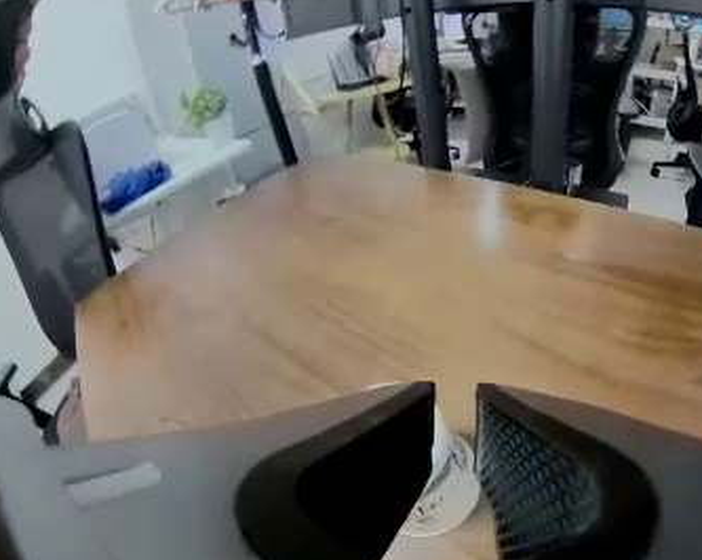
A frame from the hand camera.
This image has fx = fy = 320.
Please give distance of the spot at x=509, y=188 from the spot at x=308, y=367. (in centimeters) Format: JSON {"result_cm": 34.5}
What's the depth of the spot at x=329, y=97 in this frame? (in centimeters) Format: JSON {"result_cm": 164.5}
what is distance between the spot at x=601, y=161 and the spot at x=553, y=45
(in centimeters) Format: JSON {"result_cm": 71.8}
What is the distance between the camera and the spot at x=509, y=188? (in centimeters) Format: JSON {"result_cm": 39.6}
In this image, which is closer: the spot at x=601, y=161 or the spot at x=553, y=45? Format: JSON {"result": "spot at x=553, y=45"}
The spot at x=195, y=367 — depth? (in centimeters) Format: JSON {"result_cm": 32.9}
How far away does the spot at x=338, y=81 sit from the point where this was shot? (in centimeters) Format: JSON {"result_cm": 171.7}
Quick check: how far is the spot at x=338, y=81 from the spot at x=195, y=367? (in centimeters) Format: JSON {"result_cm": 186.3}
